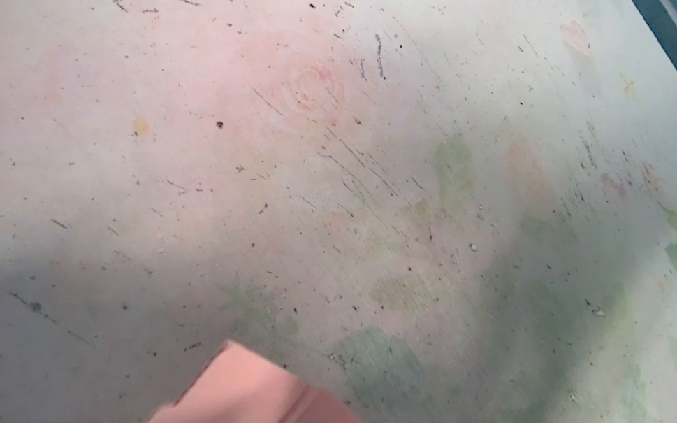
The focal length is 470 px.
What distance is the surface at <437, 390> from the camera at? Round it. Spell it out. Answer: twenty-two centimetres
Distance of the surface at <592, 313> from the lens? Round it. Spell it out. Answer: twenty-nine centimetres
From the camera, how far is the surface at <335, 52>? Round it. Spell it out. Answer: twenty-five centimetres
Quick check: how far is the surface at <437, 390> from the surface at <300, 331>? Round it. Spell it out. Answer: seven centimetres
